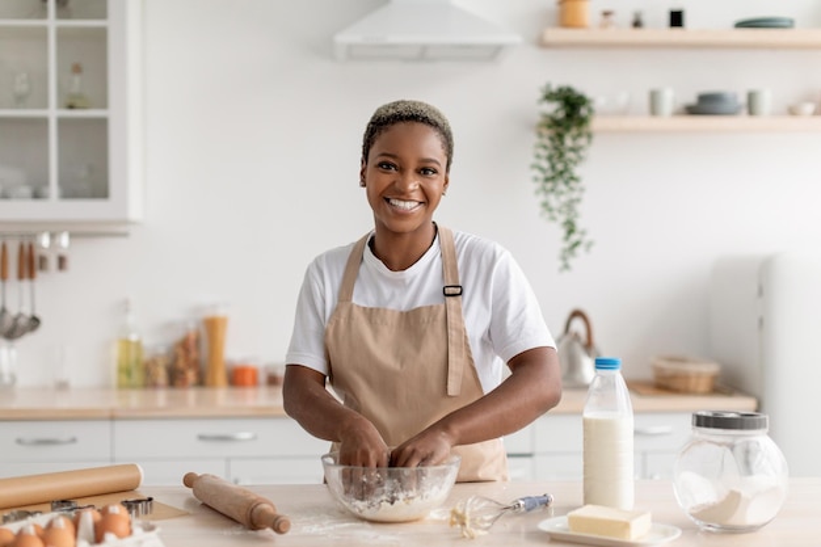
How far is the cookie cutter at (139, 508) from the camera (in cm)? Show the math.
Opposite edges: (120, 503), (153, 499)
True span across the view ≈ 5.5 cm
Span in pixels = √((153 − 120)² + (503 − 499)²) = 33 px
Focal length ≈ 1090 px
Distance = focal length × true span / span in pixels = 1090 × 5.5 / 33 = 181.7 cm
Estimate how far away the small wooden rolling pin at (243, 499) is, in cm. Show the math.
Opposite edges: (184, 474), (289, 530)
True span across the view ≈ 18.9 cm
Span in pixels = √((289 − 184)² + (530 − 474)²) = 119 px
Distance = focal length × true span / span in pixels = 1090 × 18.9 / 119 = 173.1 cm
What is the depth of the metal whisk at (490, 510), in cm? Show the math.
Opposite edges: (460, 530), (550, 494)
True span across the view ≈ 15.8 cm
Span in pixels = √((550 − 460)² + (530 − 494)²) = 97 px
Distance = focal length × true span / span in pixels = 1090 × 15.8 / 97 = 177.5 cm
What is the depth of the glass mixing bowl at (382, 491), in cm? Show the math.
Opposite edges: (325, 479), (455, 484)
True span across the view ≈ 20.5 cm
Span in pixels = √((455 − 325)² + (484 − 479)²) = 130 px
Distance = focal length × true span / span in pixels = 1090 × 20.5 / 130 = 171.9 cm
